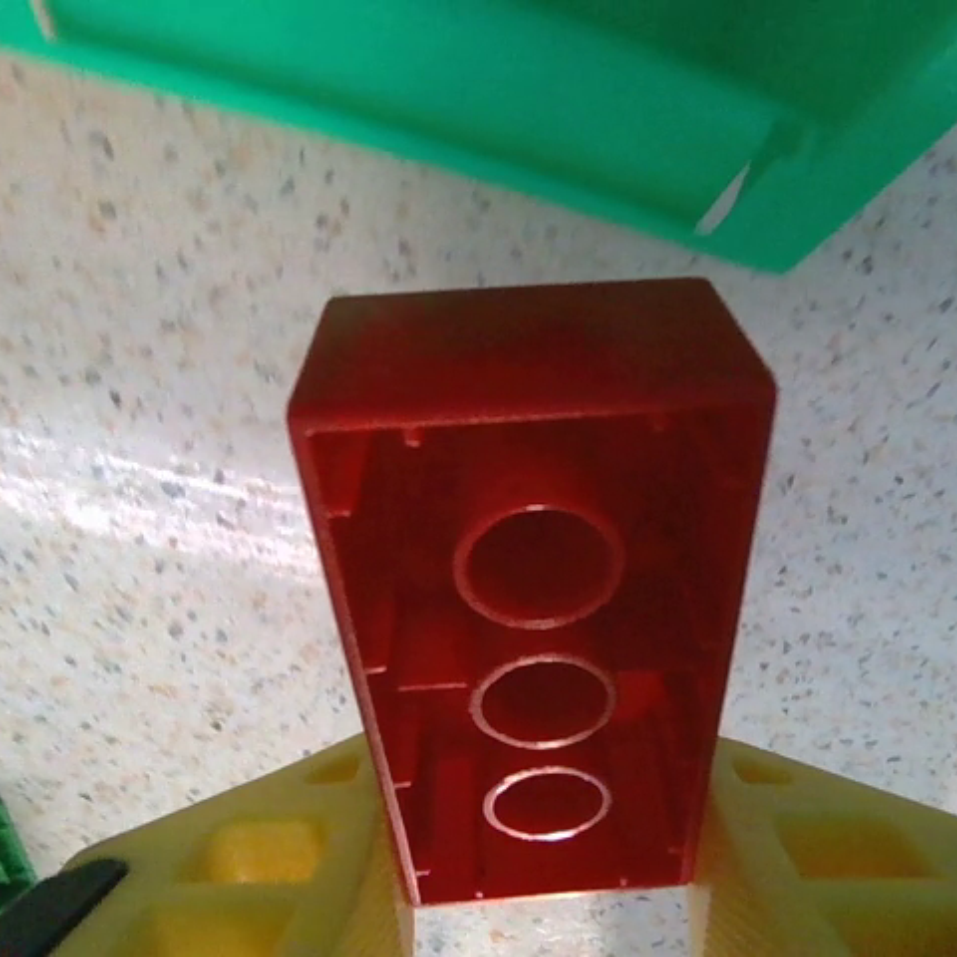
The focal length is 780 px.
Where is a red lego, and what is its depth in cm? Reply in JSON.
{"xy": [529, 463], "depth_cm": 5.7}
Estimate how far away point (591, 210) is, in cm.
11.2
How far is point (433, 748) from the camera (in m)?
0.077
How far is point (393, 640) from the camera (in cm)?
6.7
